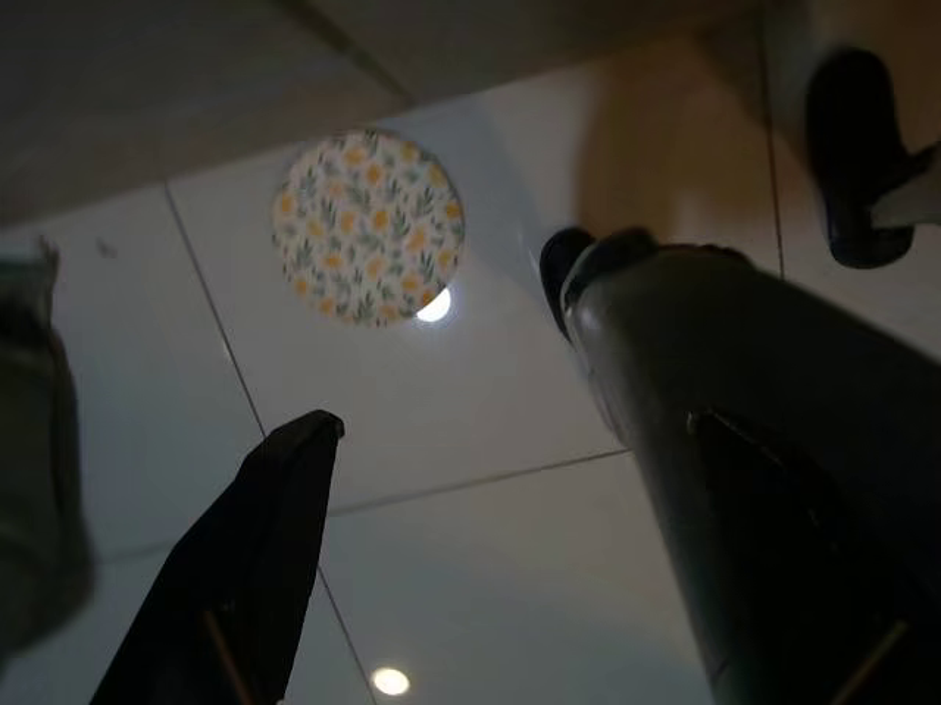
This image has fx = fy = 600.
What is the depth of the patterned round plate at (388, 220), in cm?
62.3
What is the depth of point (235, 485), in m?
0.08
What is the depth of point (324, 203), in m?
0.60
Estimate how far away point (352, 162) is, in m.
0.59
